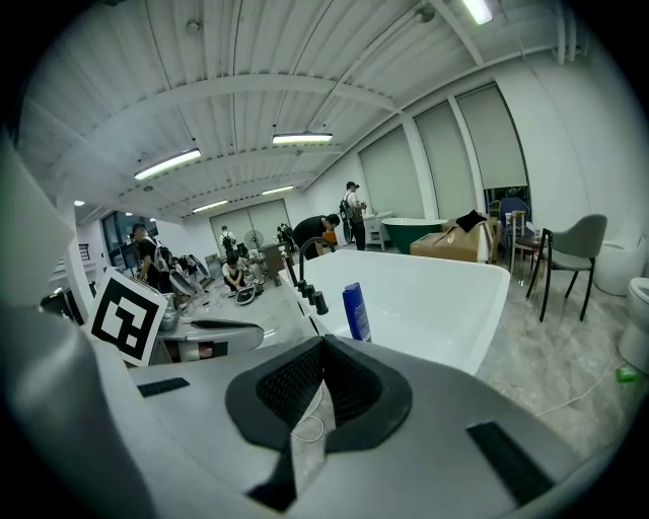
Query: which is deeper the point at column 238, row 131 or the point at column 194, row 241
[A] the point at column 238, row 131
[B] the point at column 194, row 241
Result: B
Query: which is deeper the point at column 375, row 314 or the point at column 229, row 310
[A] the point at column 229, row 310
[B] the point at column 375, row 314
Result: A
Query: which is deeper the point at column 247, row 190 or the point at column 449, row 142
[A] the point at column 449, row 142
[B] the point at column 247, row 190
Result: B
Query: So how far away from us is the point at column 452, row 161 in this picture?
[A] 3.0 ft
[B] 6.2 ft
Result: B
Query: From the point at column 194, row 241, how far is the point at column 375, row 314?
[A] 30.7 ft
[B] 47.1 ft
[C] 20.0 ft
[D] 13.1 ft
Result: C
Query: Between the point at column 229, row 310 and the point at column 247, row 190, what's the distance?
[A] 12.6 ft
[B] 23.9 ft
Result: A
